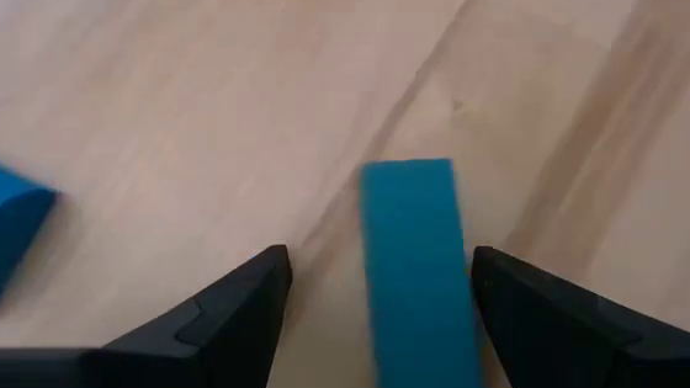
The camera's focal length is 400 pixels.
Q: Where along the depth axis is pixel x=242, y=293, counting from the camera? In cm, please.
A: roughly 7.7cm
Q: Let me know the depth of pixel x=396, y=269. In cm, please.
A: roughly 9.5cm
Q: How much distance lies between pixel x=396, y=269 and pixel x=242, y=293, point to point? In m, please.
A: roughly 0.037m
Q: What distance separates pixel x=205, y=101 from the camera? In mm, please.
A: roughly 105mm
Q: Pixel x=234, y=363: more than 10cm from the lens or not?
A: no
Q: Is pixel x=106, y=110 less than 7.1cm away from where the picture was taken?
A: no
